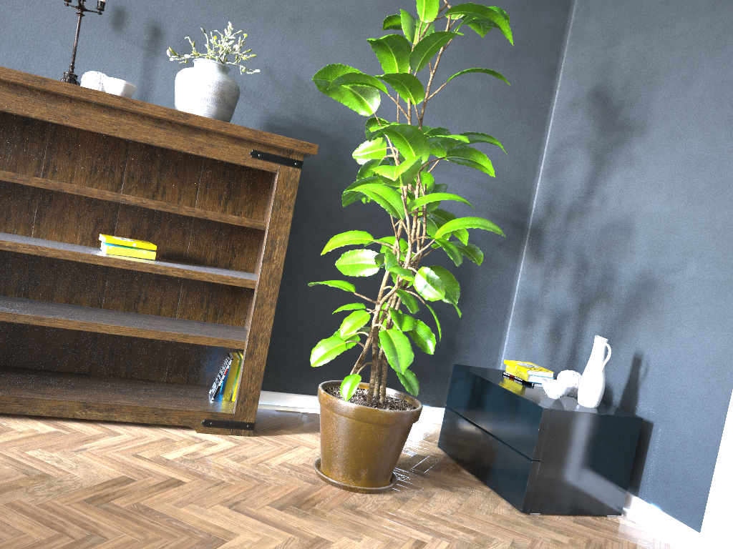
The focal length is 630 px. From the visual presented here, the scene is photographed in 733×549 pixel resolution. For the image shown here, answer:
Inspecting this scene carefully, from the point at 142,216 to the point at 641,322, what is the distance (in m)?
2.07

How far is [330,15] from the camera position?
2.84 meters

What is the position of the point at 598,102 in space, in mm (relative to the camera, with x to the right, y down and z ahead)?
(1091, -859, 2990)

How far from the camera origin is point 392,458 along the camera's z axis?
218 cm

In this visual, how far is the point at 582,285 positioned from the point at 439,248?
0.70m

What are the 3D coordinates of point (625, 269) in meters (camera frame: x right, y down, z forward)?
(1.09, -0.07, 2.66)

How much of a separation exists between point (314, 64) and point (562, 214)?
4.52 ft

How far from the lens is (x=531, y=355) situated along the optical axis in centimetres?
316

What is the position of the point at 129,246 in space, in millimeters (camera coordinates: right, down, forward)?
(-937, -152, 2506)

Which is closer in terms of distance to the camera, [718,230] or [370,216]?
[718,230]

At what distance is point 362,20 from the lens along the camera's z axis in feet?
9.50

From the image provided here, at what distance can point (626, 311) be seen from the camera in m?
2.62

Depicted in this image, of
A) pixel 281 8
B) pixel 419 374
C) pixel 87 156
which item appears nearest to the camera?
pixel 87 156

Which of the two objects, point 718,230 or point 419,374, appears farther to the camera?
point 419,374

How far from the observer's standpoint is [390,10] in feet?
9.63

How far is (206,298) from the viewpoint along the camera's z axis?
9.05 feet

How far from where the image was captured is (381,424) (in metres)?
2.09

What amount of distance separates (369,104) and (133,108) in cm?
83

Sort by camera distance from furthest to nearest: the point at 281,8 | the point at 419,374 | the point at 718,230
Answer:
1. the point at 419,374
2. the point at 281,8
3. the point at 718,230

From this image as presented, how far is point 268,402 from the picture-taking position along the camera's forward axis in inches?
116

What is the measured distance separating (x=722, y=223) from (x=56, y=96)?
2.35m

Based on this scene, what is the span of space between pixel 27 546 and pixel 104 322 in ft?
3.29

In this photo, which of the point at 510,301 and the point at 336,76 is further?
the point at 510,301
